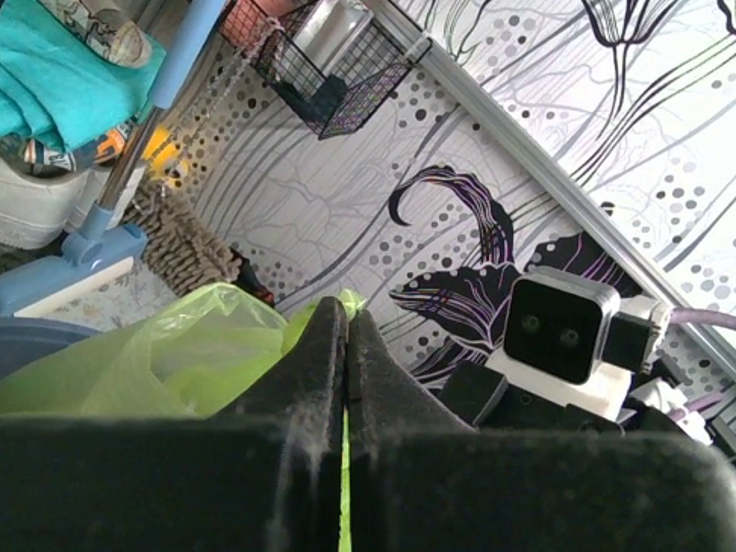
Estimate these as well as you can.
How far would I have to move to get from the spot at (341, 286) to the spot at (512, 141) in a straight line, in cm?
34.1cm.
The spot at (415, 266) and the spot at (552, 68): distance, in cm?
32.7cm.
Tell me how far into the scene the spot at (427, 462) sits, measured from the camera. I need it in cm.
3.4cm.
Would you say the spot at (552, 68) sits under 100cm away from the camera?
Yes.
